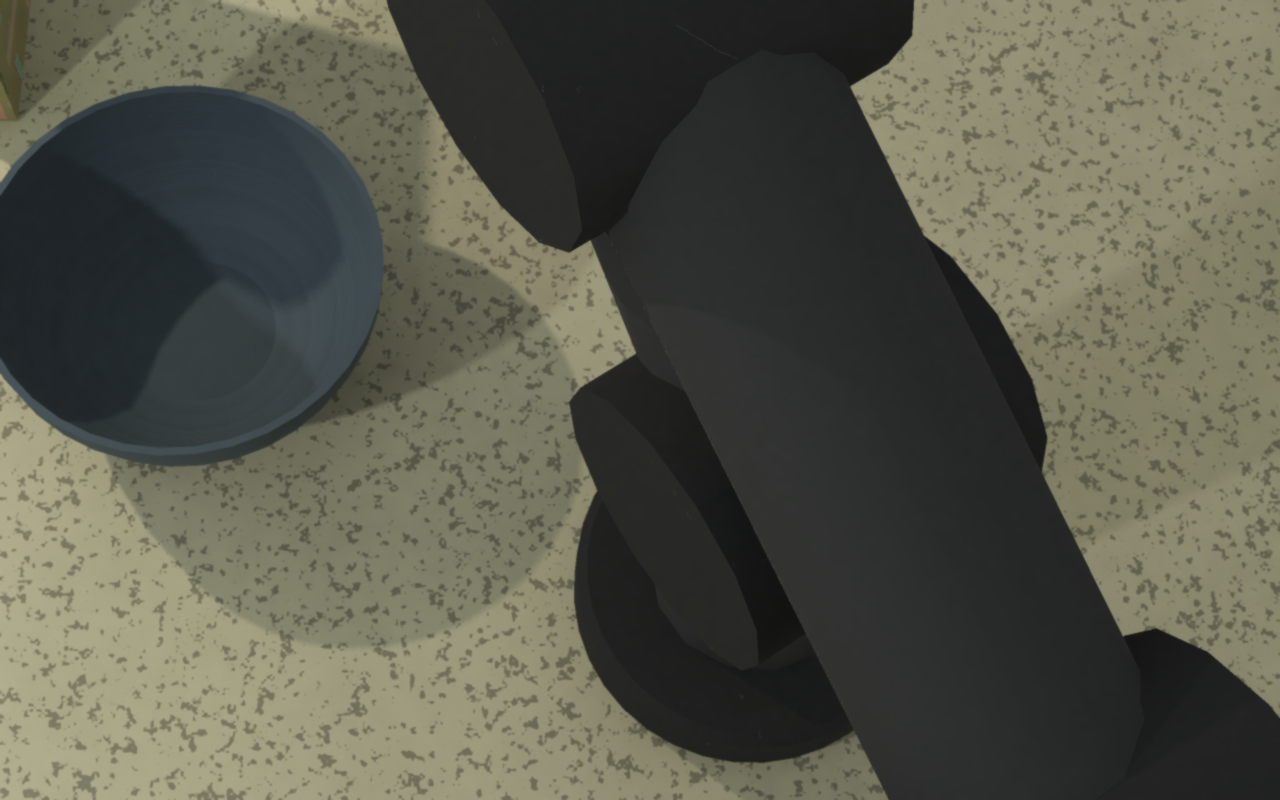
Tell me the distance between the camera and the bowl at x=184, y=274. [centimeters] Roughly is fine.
90 cm
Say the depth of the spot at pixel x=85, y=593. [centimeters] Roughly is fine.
85 cm
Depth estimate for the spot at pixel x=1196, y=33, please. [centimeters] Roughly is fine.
98 cm
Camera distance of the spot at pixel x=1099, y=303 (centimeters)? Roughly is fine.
92 cm
